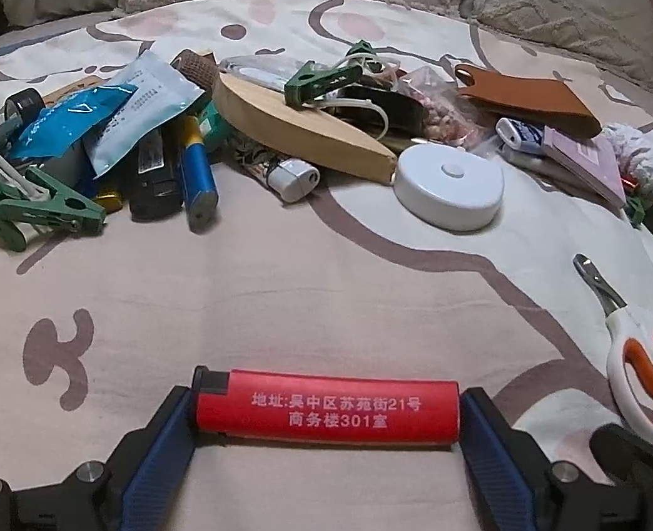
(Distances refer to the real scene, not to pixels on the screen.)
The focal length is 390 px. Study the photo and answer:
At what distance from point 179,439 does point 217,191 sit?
0.11 m

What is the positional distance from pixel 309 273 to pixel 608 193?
187mm

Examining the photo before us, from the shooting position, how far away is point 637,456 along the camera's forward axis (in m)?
0.08

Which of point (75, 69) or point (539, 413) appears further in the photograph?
point (75, 69)

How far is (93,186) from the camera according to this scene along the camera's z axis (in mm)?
158

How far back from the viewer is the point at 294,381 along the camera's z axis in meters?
0.10

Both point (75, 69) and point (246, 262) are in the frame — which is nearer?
point (246, 262)

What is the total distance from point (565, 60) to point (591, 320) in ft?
1.52

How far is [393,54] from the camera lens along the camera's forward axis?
0.32 metres

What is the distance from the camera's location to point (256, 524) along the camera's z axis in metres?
0.08

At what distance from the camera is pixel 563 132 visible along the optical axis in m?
0.21

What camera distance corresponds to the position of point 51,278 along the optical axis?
123mm

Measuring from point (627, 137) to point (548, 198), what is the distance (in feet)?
0.43

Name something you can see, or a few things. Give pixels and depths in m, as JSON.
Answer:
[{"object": "white round case", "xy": [449, 186], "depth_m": 0.159}, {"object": "red lighter", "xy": [331, 402], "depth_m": 0.098}, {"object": "brown leather sleeve", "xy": [524, 98], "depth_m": 0.207}, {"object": "blue tube", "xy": [196, 164], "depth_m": 0.155}]

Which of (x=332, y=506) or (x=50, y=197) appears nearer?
(x=332, y=506)

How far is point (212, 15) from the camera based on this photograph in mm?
321

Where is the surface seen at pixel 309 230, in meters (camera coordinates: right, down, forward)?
(-0.006, -0.014, 0.150)

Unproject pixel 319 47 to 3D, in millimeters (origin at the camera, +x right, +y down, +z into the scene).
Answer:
(-6, -199, 311)
